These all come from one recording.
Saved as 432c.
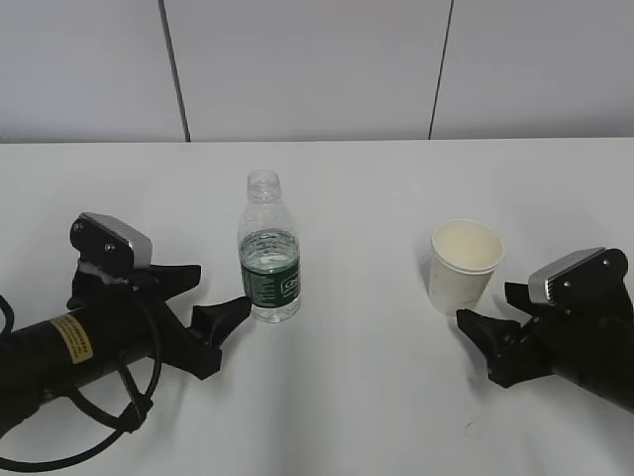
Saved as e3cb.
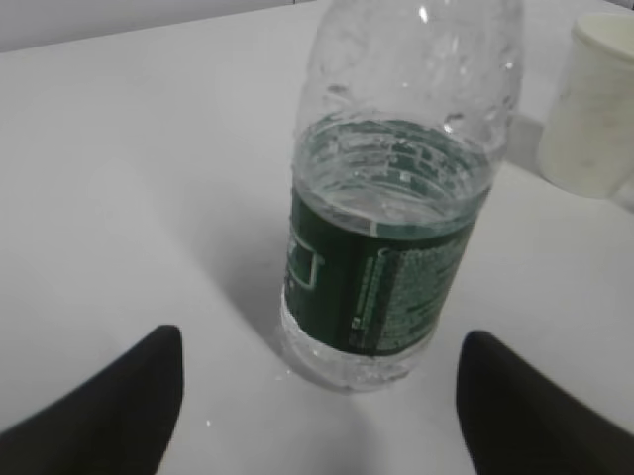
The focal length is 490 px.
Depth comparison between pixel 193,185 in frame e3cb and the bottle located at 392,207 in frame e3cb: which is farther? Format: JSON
{"result": "pixel 193,185 in frame e3cb"}

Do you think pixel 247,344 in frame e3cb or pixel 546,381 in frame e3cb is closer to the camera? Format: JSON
{"result": "pixel 546,381 in frame e3cb"}

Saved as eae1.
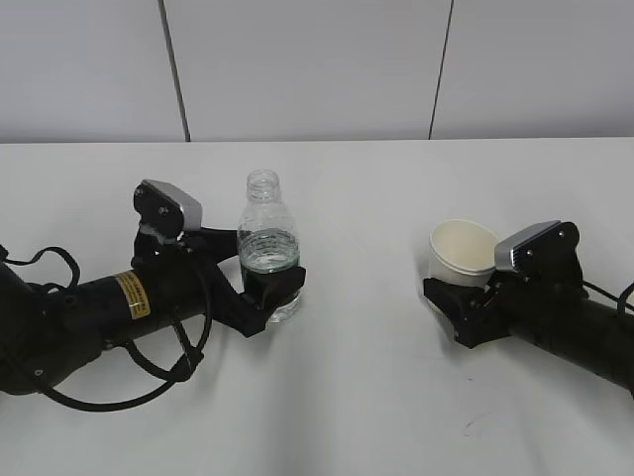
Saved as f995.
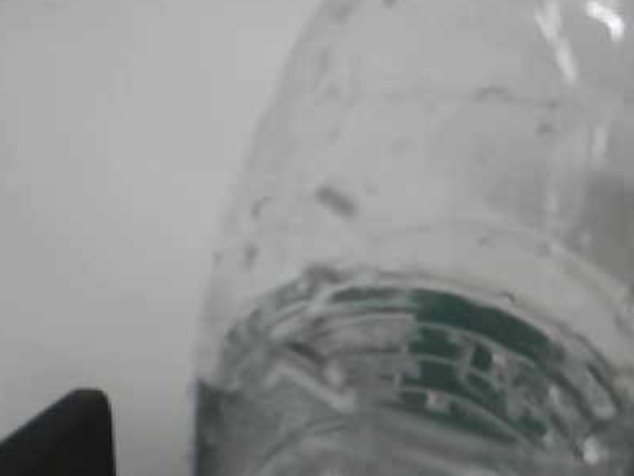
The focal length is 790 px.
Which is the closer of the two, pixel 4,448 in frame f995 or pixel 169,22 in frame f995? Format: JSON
{"result": "pixel 4,448 in frame f995"}

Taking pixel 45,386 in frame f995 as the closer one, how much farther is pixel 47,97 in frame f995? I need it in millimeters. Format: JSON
{"result_mm": 132}

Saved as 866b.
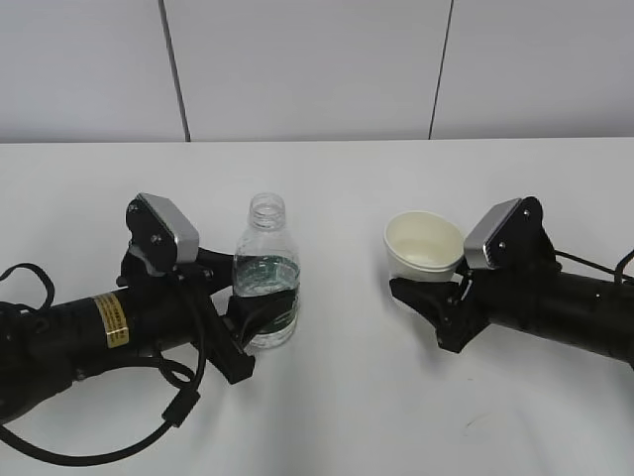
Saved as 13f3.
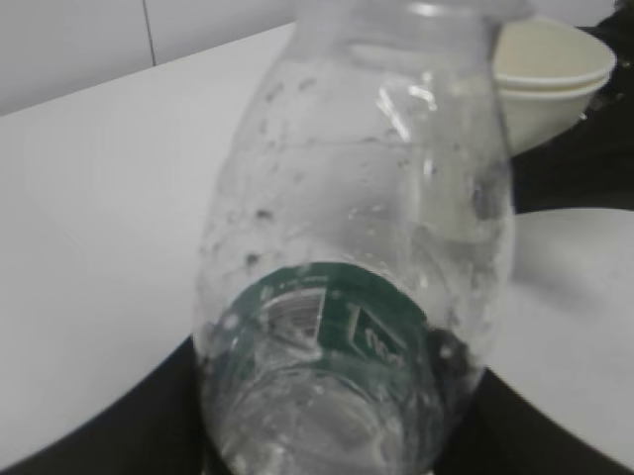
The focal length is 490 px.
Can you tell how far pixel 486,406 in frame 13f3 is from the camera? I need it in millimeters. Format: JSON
{"result_mm": 85}

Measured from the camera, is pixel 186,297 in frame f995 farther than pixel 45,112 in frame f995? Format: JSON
{"result": false}

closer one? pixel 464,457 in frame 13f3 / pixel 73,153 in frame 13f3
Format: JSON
{"result": "pixel 464,457 in frame 13f3"}

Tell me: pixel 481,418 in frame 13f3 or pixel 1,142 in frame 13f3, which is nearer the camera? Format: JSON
{"result": "pixel 481,418 in frame 13f3"}

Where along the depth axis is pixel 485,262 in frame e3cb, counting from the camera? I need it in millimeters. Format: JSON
{"result_mm": 243}

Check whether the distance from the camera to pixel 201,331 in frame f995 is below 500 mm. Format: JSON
{"result": true}

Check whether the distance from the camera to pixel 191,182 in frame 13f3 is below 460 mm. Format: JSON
{"result": true}

